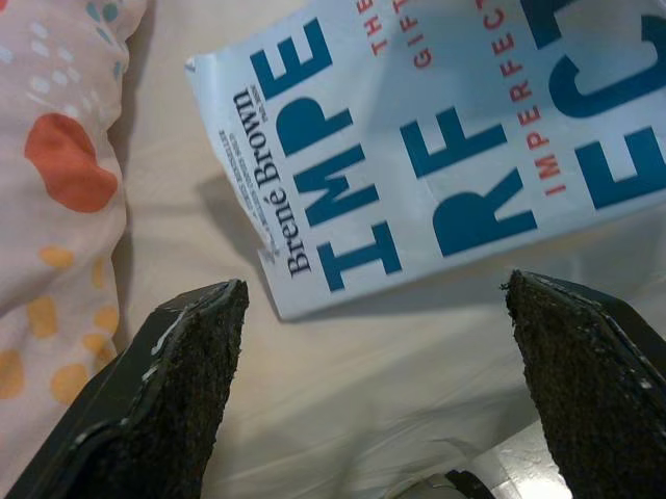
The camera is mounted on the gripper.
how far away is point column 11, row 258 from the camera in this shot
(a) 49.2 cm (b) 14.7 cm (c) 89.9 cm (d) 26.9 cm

(b)

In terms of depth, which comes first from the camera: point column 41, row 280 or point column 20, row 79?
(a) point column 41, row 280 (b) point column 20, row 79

(a)

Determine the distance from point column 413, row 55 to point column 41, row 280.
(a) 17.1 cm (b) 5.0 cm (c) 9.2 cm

(a)

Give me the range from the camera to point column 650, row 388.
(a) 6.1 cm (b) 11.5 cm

(a)

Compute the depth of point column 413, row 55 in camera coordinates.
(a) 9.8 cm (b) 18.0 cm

(b)

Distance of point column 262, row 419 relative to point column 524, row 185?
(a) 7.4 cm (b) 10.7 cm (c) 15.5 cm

(c)

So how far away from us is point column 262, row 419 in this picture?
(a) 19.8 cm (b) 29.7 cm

(a)

